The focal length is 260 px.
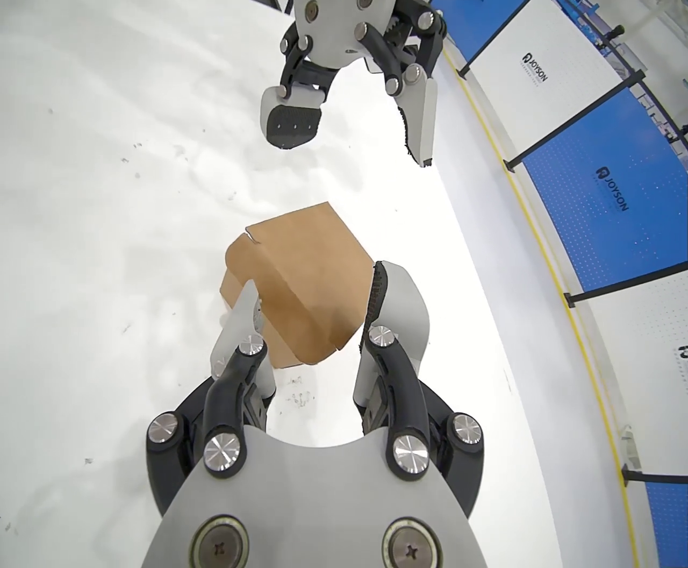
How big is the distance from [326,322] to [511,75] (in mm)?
3289

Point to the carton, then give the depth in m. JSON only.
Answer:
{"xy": [306, 269], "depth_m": 0.138}

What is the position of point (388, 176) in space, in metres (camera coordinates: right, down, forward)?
(0.090, -0.144, 0.378)

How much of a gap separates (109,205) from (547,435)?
2104mm

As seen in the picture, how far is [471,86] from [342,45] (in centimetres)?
336.1

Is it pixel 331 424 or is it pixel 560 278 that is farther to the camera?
pixel 560 278

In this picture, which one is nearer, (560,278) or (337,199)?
(337,199)

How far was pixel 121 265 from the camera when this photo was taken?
18.9 cm

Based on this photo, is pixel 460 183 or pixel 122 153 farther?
pixel 460 183

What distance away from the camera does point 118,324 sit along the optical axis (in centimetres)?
17.6

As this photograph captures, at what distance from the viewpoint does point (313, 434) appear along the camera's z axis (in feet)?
0.678

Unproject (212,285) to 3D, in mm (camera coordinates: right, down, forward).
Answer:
(-92, 8, 213)

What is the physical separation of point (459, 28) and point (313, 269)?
3.822 metres

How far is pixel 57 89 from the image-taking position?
0.691 feet

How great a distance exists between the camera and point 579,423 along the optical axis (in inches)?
62.21

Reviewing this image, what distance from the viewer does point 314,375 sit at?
8.83 inches

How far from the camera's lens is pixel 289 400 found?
0.208 m

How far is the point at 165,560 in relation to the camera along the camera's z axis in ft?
0.146
